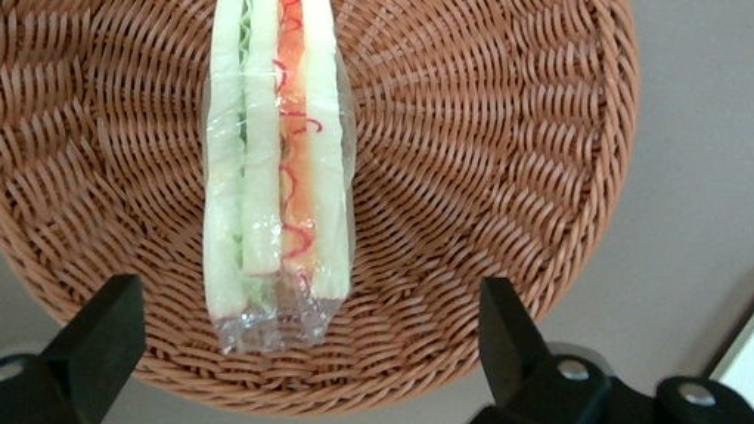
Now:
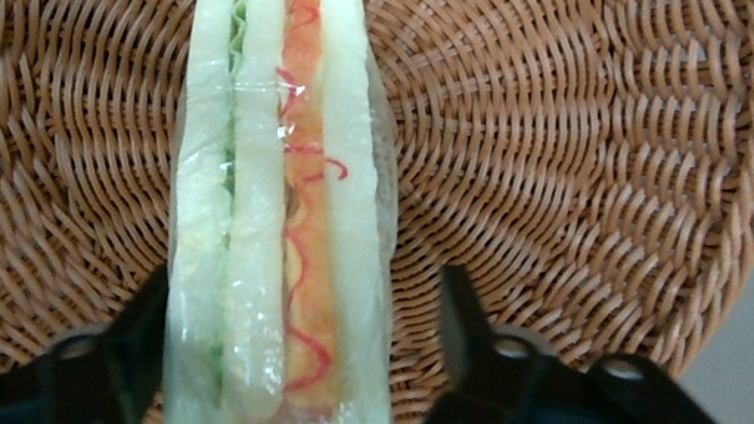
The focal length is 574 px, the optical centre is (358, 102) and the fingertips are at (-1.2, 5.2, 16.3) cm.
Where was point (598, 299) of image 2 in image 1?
[512, 239]
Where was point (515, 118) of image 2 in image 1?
[448, 102]
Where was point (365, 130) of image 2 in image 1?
[334, 100]
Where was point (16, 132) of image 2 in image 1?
[69, 115]
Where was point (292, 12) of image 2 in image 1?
[283, 22]
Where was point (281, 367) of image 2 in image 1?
[280, 245]
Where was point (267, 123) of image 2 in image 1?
[268, 96]
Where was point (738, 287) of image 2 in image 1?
[605, 218]
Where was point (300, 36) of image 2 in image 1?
[289, 38]
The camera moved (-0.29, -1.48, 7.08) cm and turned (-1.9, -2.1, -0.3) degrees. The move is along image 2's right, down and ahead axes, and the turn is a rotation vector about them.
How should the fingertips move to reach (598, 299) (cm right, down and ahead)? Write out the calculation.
Match in image 1: (512, 239)
Lens distortion: small
Without the rotation = (512, 239) rotated by (1.9, 2.1, 0.3) degrees = (533, 221)
Disparity in y = 221 − 299 = -78 px
Pixels from centre = 221 − 102 = 119 px
Depth = (focal length × move down − pixels from centre × move ahead) / disparity = (574 × (-1.48) − 119 × 7.08) / (-78) = (-849.52 − 842.52) / (-78) = -1692.04 / (-78) = 21.7 cm
Right of the camera = (x − centre x) × depth / focal length = (598 − 358) × 21.7 / 574 = 9.1 cm
Down from the camera = (y − centre y) × depth / focal length = (299 − 102) × 21.7 / 574 = 7.4 cm
Offset = (right, down, depth) − fingertips = (9.1, 7.4, 21.7) − (-1.2, 5.2, 16.3) = (10.3, 2.2, 5.4) cm
Between the fingers? no
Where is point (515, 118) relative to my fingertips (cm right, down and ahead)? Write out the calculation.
Match in image 1: (448, 102)
Lens distortion: small
Without the rotation = (448, 102) rotated by (1.9, 2.1, 0.3) degrees = (470, 83)
Disparity in x = 470 − 515 = -45 px
Pixels from centre = 470 − 358 = 112 px
Depth = (focal length × move right − pixels from centre × move ahead) / disparity = (574 × (-0.29) − 112 × 7.08) / (-45) = (-166.46 − 792.96) / (-45) = -959.42 / (-45) = 21.3 cm
Right of the camera = (x − centre x) × depth / focal length = (515 − 358) × 21.3 / 574 = 5.8 cm
Down from the camera = (y − centre y) × depth / focal length = (118 − 102) × 21.3 / 574 = 0.6 cm
Offset = (right, down, depth) − fingertips = (5.8, 0.6, 21.3) − (-1.2, 5.2, 16.3) = (7.0, -4.6, 5.0) cm
Between the fingers? no
